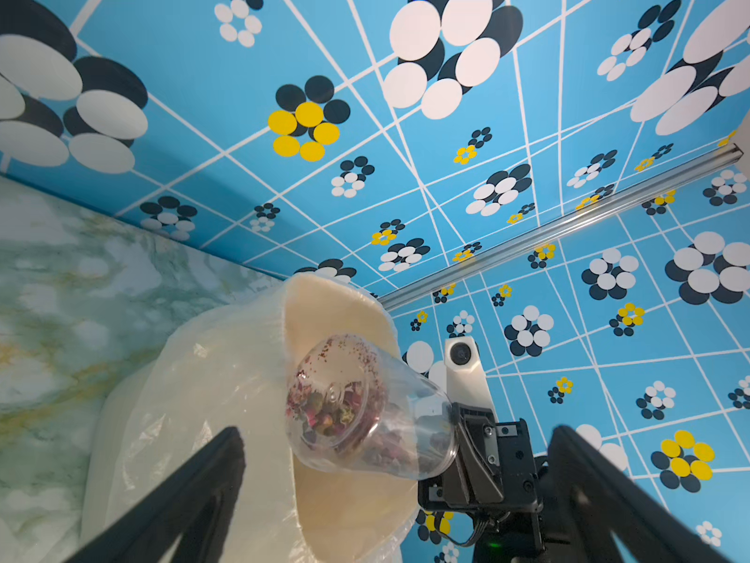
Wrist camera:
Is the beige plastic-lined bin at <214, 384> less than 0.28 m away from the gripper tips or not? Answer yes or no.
yes
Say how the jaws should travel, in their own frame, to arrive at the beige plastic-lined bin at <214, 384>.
left 0.119 m, down 0.075 m and forward 0.093 m
